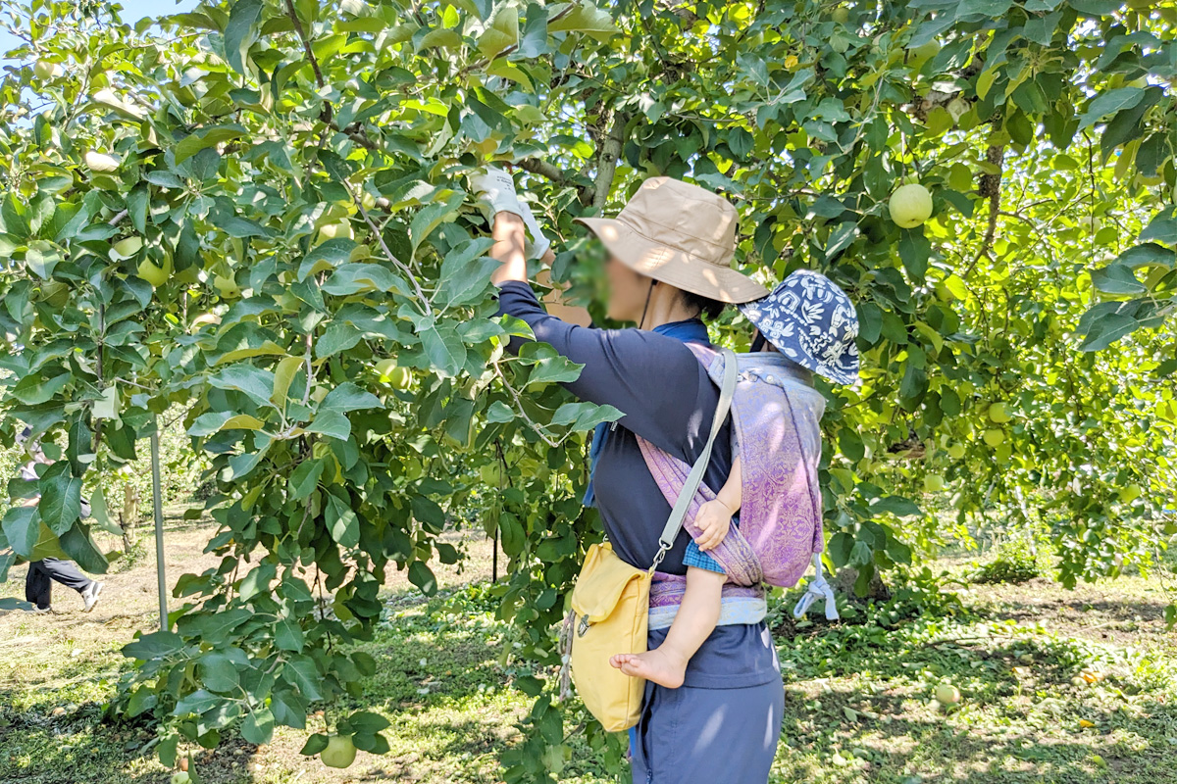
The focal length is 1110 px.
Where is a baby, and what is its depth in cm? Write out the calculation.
Position in the image: (807, 348)
Opposite edges: (655, 679), (829, 281)
Apparent size = sqrt((829 - 655)^2 + (679 - 281)^2) = 434 px
True size: about 72.4 cm
Depth = focal length * true size / apparent size = 1110 * 72.4 / 434 = 185.2 cm
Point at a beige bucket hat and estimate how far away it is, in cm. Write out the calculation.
Position in the image: (678, 239)
Opposite edges: (579, 218), (767, 290)
Apparent size = sqrt((767 - 579)^2 + (290 - 218)^2) = 201 px
True size: about 34.9 cm
Depth = focal length * true size / apparent size = 1110 * 34.9 / 201 = 192.7 cm
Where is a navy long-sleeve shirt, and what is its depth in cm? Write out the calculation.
Position in the image: (623, 472)
Opposite edges: (520, 282), (746, 684)
Apparent size = sqrt((746 - 520)^2 + (684 - 282)^2) = 461 px
True size: about 75.4 cm
Depth = focal length * true size / apparent size = 1110 * 75.4 / 461 = 181.5 cm
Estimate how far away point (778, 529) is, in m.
1.818
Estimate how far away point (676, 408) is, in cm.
180.9
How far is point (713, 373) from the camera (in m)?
1.830
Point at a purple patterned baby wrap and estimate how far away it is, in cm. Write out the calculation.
Position in the image: (765, 482)
Opposite edges: (711, 348), (782, 585)
Apparent size = sqrt((782 - 711)^2 + (585 - 348)^2) = 247 px
True size: about 40.5 cm
Depth = focal length * true size / apparent size = 1110 * 40.5 / 247 = 182.0 cm
